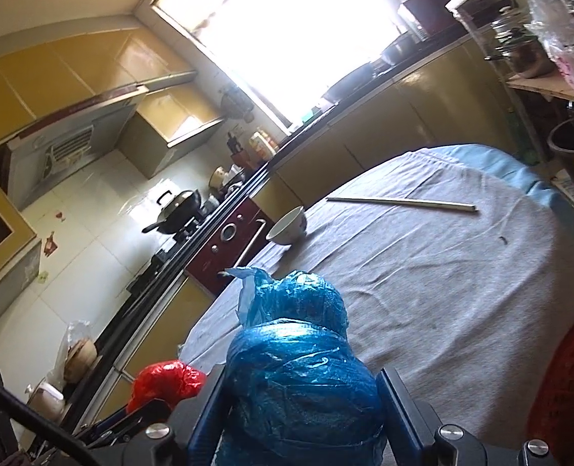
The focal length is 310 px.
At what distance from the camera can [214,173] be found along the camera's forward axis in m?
2.144

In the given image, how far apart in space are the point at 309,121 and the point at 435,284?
2048 mm

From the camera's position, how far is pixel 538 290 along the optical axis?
18.7 centimetres

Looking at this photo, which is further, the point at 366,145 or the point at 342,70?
the point at 342,70

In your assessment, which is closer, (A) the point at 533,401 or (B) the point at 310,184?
(A) the point at 533,401

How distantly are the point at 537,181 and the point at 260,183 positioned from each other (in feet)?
4.794

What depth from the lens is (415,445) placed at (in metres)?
0.064

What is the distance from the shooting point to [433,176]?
19.77 inches

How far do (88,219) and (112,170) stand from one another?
403 millimetres

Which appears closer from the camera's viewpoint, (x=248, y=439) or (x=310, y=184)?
(x=248, y=439)

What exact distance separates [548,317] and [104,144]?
6.606ft

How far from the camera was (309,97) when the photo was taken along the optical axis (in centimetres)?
216.3

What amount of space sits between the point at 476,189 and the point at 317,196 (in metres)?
1.465

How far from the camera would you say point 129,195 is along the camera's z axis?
1.697m

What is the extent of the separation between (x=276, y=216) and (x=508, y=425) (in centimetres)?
150.4

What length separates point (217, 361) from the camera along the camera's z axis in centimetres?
55.7

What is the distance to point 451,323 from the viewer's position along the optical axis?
9.50 inches

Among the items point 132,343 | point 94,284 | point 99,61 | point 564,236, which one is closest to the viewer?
point 564,236

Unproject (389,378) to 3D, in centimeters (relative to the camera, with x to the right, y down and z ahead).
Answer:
(3.7, 5.1, 9.7)

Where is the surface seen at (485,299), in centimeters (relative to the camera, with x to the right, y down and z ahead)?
(17.5, 5.2, 22.9)

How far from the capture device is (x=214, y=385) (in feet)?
0.314

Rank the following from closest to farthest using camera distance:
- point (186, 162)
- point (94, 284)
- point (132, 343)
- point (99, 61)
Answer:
point (132, 343), point (94, 284), point (99, 61), point (186, 162)

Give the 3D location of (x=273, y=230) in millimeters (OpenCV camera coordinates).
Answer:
(-35, -6, 812)
